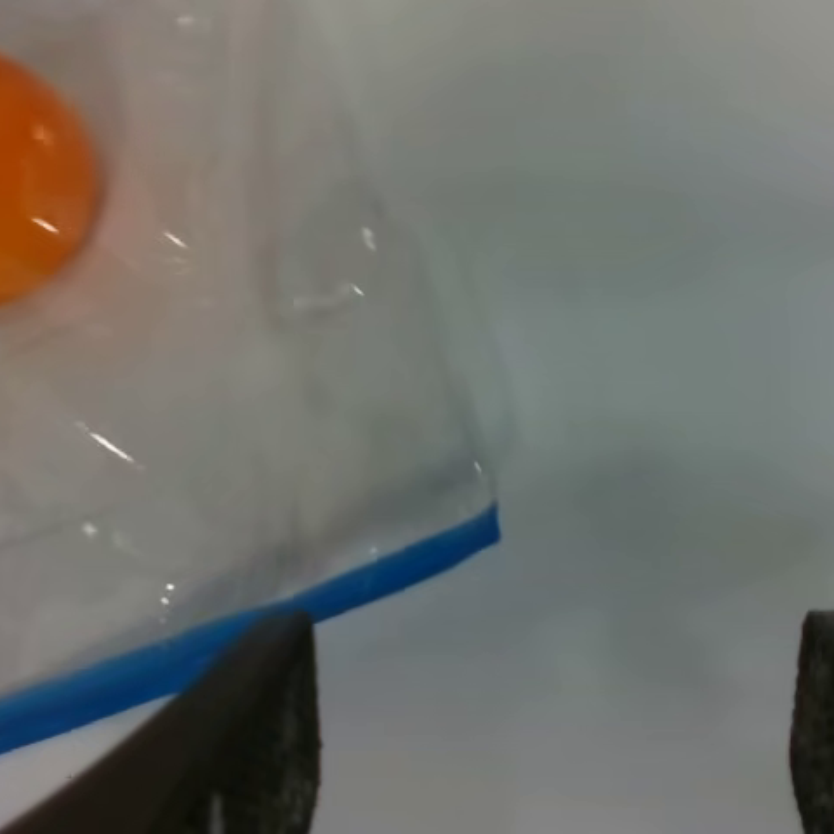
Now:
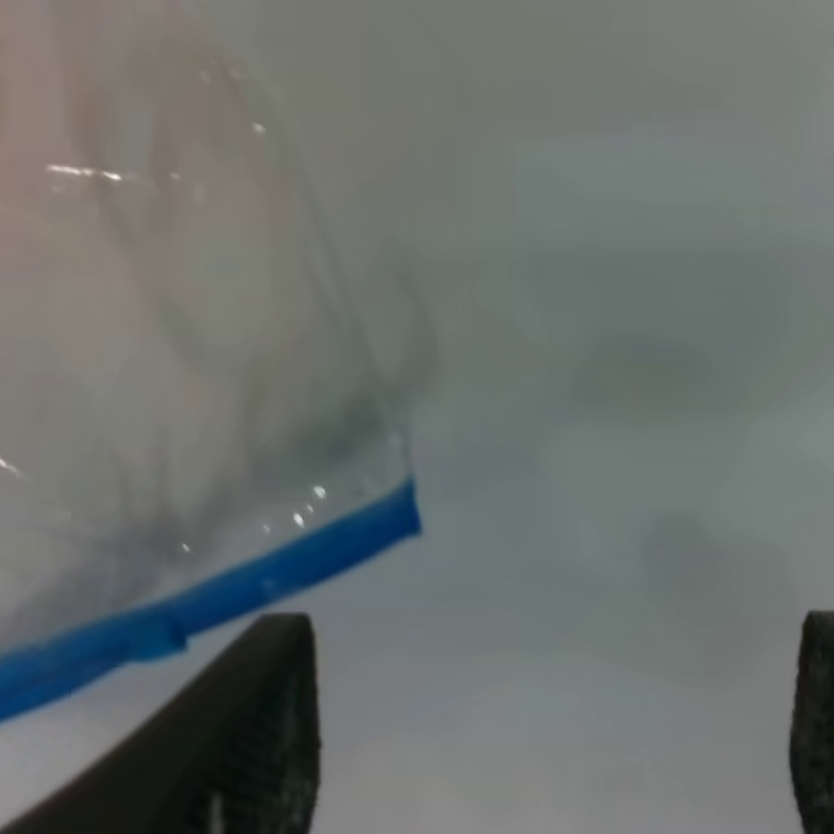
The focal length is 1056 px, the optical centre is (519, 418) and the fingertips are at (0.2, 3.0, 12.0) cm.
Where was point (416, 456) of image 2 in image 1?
[499, 490]
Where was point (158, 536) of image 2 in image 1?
[283, 554]
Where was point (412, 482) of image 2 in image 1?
[496, 506]
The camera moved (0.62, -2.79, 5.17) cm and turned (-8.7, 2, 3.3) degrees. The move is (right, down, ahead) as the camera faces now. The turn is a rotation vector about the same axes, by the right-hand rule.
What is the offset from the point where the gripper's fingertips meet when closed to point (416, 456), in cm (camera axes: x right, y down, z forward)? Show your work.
Match in image 1: (499, 490)
Lens distortion: small
Without the rotation = (499, 490) rotated by (8.7, -2, -3.3) degrees = (462, 332)
Shift in y = 332 - 456 = -124 px
Pixels from centre = 332 - 418 = -86 px
Depth = (focal length * move down - pixels from centre * move ahead) / shift = (1056 * (-2.79) - (-86) * 5.17) / (-124) = (-2946.24 - (-444.62)) / (-124) = -2501.62 / (-124) = 20.2 cm
Right of the camera = (x - centre x) * depth / focal length = (416 - 519) * 20.2 / 1056 = -2.0 cm
Down from the camera = (y - centre y) * depth / focal length = (456 - 418) * 20.2 / 1056 = 0.7 cm
From the fingertips = (right, down, depth) - fingertips = (-2.0, 0.7, 20.2) - (0.2, 3.0, 12.0) = (-2.2, -2.3, 8.2) cm
Is that point where the fingertips would close? no
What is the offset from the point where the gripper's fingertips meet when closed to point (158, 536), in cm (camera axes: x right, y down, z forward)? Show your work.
Match in image 1: (283, 554)
Lens distortion: small
Without the rotation = (283, 554) rotated by (8.7, -2, -3.3) degrees = (250, 408)
Shift in y = 408 - 536 = -128 px
Pixels from centre = 408 - 418 = -10 px
Depth = (focal length * move down - pixels from centre * move ahead) / shift = (1056 * (-2.79) - (-10) * 5.17) / (-128) = (-2946.24 - (-51.7)) / (-128) = -2894.54 / (-128) = 22.6 cm
Right of the camera = (x - centre x) * depth / focal length = (158 - 519) * 22.6 / 1056 = -7.7 cm
Down from the camera = (y - centre y) * depth / focal length = (536 - 418) * 22.6 / 1056 = 2.5 cm
From the fingertips = (right, down, depth) - fingertips = (-7.7, 2.5, 22.6) - (0.2, 3.0, 12.0) = (-7.9, -0.5, 10.6) cm
Is that point where the fingertips would close? no
